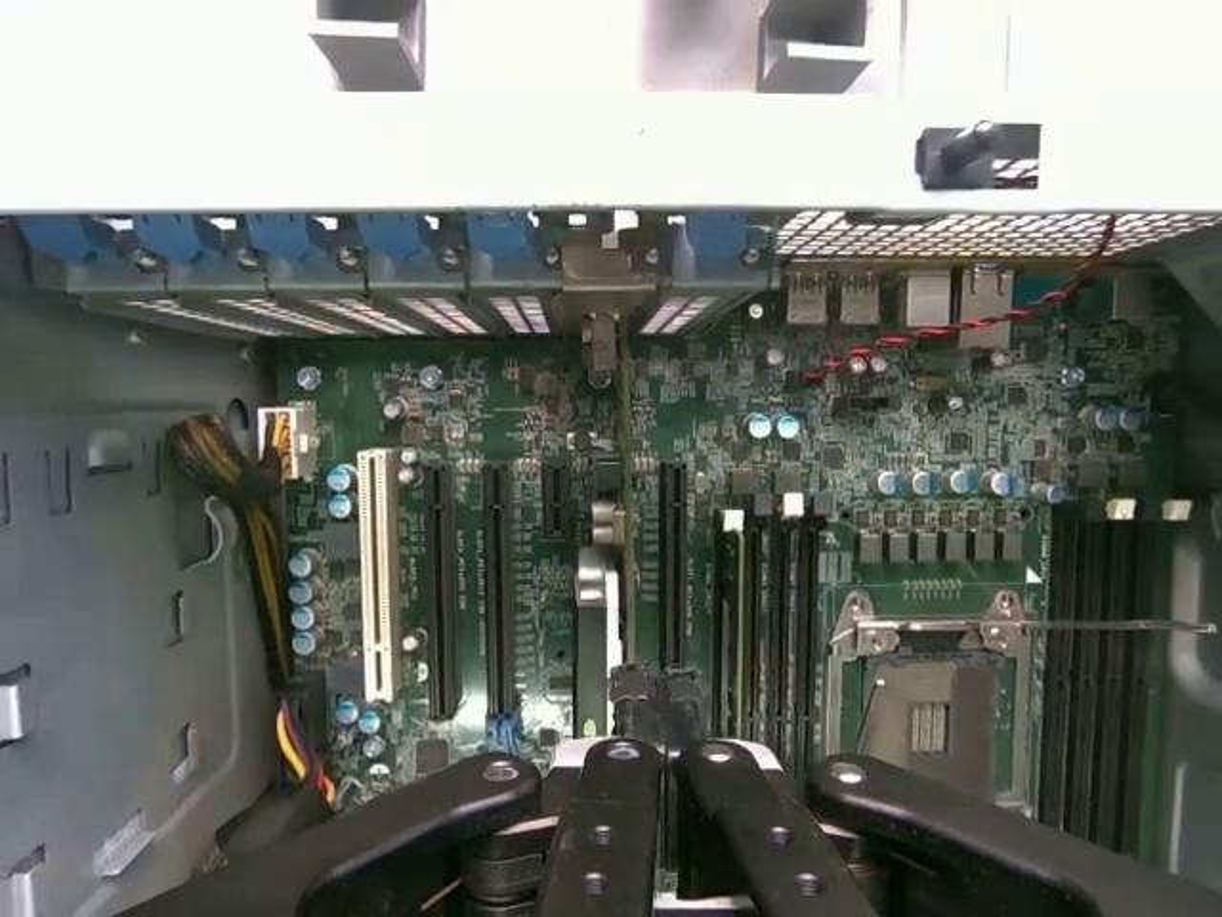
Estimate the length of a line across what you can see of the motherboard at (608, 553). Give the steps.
Real size ≈ 27.2 cm
Edge pixels: (289, 559), (1048, 545)
Size in the image = √((1048 - 289)² + (559 - 545)²) = 759 px
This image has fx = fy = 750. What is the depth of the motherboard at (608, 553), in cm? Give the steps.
Distance from the camera = focal length · real size / size in the image = 750 · 27.2 / 759 = 26.9 cm
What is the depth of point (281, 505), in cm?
26.1
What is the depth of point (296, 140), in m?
0.109
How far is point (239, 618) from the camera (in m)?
0.243
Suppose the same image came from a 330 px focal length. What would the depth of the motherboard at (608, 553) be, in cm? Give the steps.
Distance from the camera = focal length · real size / size in the image = 330 · 27.2 / 759 = 11.8 cm
